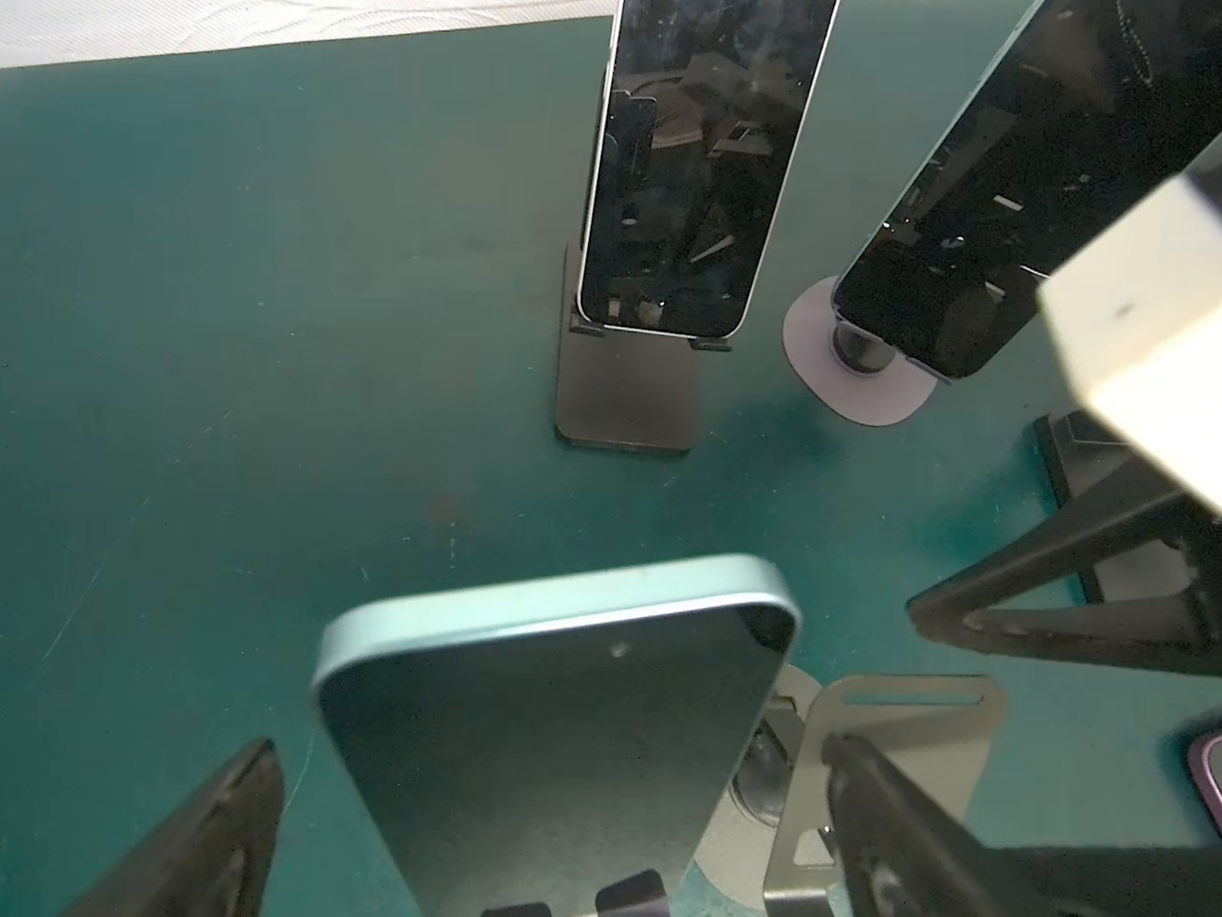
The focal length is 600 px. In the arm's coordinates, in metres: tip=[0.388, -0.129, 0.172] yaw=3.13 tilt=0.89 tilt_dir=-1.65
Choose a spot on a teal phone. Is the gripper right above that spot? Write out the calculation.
Teal phone: at (542, 736)
Going straight down, the gripper lands at: (543, 776)
Gap right in the image ≈ 0.000 m
Gap up in the image ≈ 0.006 m
Image right, in the arm's axes = (cos(yaw), sin(yaw)) = (cos(3.13), sin(3.13)) = (-1.000, 0.012)
Image up, in the arm's axes = (-sin(yaw), cos(yaw)) = (-0.012, -1.000)
Move = gap right · image right + gap up · image up = 0.000 · (-1.000, 0.012) + 0.006 · (-0.012, -1.000) = (0.000, -0.006) m
Goal = tip + move = (0.388, -0.129) + (0.000, -0.006) = (0.388, -0.135) m
Distance to move = √(0.000² + (-0.006)²) = 0.006 m
Lined up (within 0.02 m)? 0.006 < 0.02, so yes
